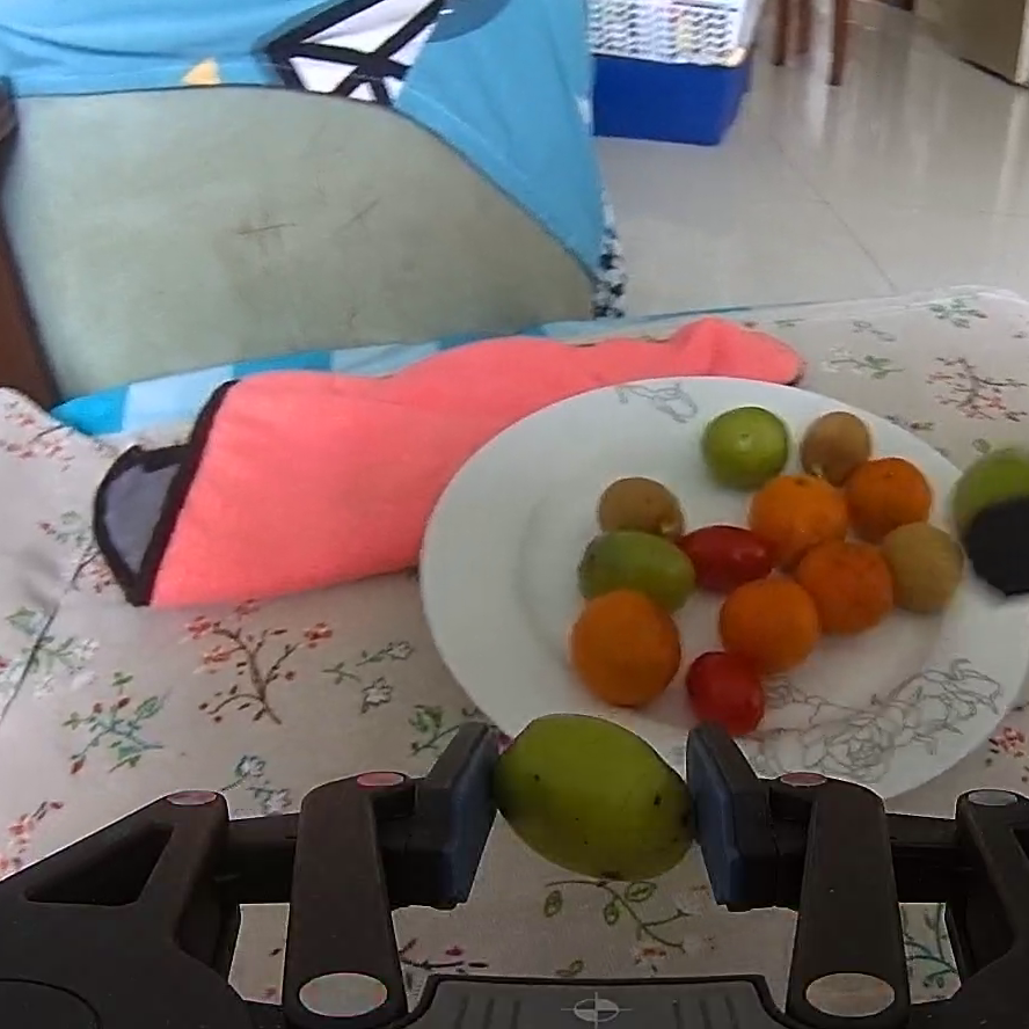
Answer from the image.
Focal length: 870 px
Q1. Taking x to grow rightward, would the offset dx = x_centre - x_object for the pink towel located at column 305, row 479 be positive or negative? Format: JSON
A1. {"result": "positive"}

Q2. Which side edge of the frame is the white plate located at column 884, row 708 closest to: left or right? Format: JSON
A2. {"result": "right"}

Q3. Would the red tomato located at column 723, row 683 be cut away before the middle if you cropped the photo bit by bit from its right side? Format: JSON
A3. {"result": "yes"}

